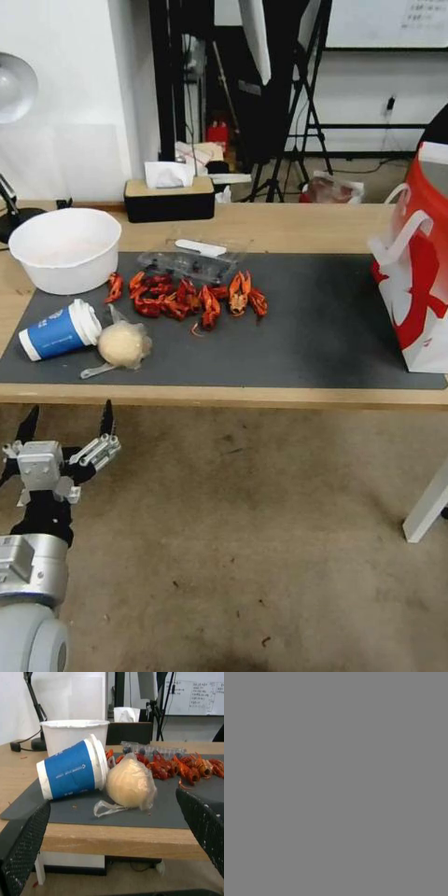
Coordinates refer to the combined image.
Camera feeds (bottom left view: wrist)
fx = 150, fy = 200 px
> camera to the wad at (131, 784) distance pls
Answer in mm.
259
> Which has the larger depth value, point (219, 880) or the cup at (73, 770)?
point (219, 880)
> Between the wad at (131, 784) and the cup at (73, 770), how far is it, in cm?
10.4
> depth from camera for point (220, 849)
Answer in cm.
8.1
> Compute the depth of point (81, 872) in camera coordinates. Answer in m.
1.107
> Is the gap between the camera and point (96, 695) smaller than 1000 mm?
yes
